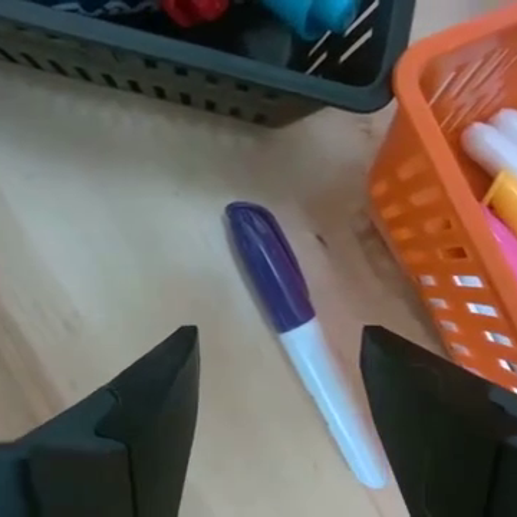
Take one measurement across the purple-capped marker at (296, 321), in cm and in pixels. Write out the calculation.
Physical size ≈ 8.9 cm
Endpoints: (237, 203), (379, 487)
Size in pixels = √((379 − 237)² + (487 − 203)²) = 318 px
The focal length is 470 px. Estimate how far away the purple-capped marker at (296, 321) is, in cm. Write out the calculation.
Depth = focal length × physical size / size in pixels = 470 × 8.9 / 318 = 13.2 cm
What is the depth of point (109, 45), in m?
0.086
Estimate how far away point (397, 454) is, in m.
0.088
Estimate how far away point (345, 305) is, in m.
0.140
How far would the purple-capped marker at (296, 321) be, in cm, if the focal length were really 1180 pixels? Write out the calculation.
Depth = focal length × physical size / size in pixels = 1180 × 8.9 / 318 = 33.0 cm
